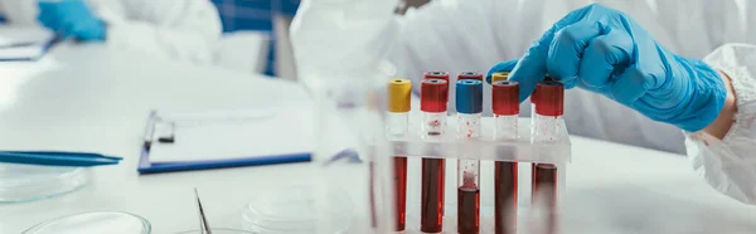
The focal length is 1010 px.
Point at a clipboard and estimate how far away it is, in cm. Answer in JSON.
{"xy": [226, 141], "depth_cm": 119.0}
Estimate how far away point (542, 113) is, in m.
0.887
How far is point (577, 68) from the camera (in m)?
0.919
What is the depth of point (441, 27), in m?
1.517
